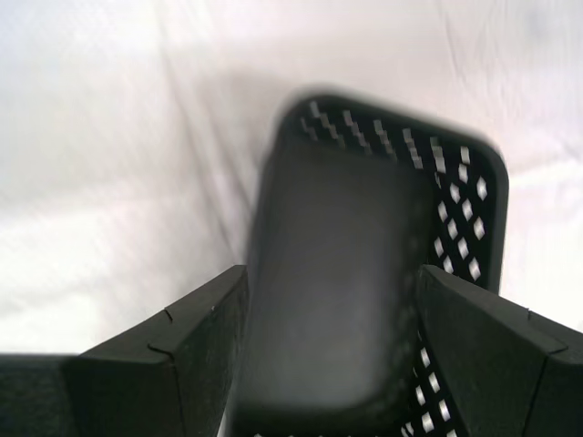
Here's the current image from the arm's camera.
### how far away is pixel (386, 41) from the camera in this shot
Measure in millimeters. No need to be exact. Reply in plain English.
Depth: 243mm.

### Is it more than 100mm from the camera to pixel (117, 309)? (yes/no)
yes

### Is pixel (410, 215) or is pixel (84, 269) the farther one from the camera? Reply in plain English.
Pixel (410, 215), I'd say.

